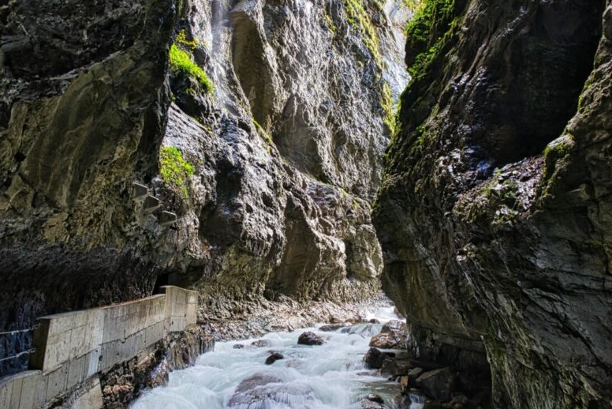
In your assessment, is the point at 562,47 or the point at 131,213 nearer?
the point at 562,47

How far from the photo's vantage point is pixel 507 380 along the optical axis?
741cm

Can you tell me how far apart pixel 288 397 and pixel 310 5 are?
2417 cm

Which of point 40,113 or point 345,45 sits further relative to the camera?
point 345,45

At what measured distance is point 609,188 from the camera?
14.7ft

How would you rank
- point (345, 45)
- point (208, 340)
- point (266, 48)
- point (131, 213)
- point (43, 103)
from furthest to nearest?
point (345, 45), point (266, 48), point (208, 340), point (131, 213), point (43, 103)

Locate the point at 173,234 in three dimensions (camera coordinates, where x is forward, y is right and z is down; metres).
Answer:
(12.30, -3.90, 0.88)

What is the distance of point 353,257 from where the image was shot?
95.0 feet

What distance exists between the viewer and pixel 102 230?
805 centimetres

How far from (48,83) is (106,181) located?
2917mm

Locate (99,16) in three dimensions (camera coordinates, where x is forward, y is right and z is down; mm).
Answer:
(4238, -2154, -1963)

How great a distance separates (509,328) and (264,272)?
44.8 feet

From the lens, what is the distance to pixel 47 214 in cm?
594

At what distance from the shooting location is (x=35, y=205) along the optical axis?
5522 millimetres

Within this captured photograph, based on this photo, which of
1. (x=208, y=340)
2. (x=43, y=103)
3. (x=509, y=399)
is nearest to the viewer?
(x=43, y=103)

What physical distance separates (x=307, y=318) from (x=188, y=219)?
1068 centimetres

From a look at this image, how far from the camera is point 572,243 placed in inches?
198

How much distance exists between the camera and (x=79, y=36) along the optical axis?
4.26 m

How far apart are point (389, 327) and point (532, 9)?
12.9 meters

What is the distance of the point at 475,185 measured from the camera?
6.87m

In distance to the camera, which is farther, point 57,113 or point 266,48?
point 266,48

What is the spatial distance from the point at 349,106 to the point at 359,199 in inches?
268

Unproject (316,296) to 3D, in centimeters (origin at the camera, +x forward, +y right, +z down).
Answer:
(2395, 56, 510)
